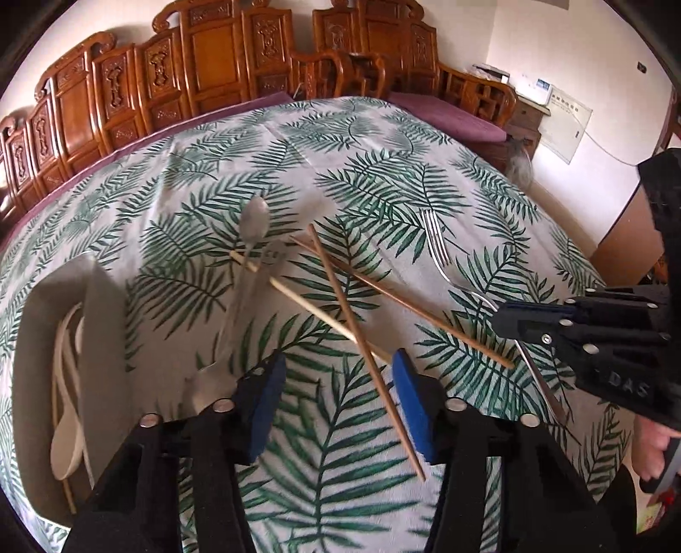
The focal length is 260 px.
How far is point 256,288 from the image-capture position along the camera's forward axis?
190 millimetres

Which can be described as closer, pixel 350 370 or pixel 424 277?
pixel 350 370

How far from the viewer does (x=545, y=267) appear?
0.22m

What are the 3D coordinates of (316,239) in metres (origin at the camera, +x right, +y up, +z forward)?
(-0.020, 0.043, 0.219)

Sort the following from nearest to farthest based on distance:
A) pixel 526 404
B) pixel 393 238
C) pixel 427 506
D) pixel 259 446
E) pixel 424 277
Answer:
pixel 259 446 < pixel 427 506 < pixel 526 404 < pixel 424 277 < pixel 393 238

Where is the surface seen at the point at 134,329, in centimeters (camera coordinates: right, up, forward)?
(-16.5, -3.2, 16.1)

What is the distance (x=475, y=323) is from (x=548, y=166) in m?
1.71

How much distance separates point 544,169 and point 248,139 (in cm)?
172.8

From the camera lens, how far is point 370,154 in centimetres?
32.6

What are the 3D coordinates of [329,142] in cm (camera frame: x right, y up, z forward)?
(-1.6, 21.9, 34.5)

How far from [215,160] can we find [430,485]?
43.0 cm

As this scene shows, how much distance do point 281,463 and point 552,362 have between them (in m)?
0.22

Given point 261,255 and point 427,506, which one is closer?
point 427,506

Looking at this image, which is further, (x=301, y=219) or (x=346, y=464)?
(x=301, y=219)

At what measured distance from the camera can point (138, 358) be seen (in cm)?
14.9

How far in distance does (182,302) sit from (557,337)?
9.92 inches

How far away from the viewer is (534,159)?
118.2 cm

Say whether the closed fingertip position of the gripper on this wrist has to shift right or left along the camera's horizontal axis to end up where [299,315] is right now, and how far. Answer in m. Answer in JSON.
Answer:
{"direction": "left", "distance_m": 0.028}

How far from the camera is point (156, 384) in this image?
14.0 cm

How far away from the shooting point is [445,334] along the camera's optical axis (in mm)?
176

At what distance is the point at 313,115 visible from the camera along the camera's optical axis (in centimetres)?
42.7

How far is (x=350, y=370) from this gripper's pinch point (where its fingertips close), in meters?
0.03

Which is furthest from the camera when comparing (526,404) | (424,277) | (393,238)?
(393,238)

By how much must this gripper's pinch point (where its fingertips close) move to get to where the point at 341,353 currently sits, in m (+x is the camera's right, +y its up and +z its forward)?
(0.001, -0.006, 0.034)

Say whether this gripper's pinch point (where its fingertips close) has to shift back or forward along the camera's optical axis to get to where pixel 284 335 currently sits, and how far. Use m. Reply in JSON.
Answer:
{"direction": "forward", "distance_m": 0.039}

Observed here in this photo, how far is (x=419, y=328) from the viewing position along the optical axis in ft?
0.58

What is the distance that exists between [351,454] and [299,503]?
1.71 inches
